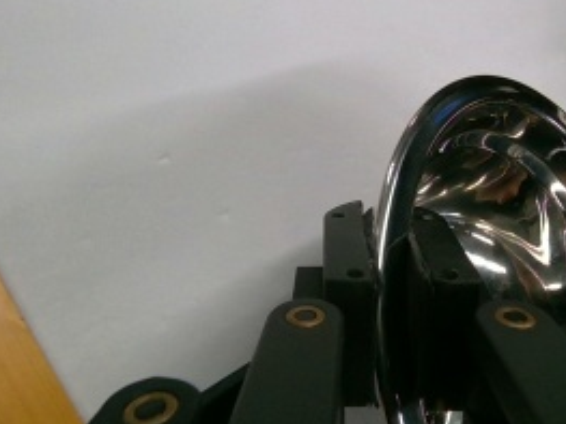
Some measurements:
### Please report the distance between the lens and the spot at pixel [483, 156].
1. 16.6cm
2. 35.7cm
1.

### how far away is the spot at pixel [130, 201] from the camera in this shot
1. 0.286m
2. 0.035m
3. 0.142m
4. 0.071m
3.

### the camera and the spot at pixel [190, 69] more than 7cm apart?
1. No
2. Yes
2.

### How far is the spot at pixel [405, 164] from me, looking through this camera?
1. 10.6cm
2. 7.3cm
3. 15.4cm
1.

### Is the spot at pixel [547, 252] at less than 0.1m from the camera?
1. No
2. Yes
1.

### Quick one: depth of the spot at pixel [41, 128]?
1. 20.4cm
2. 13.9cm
2.

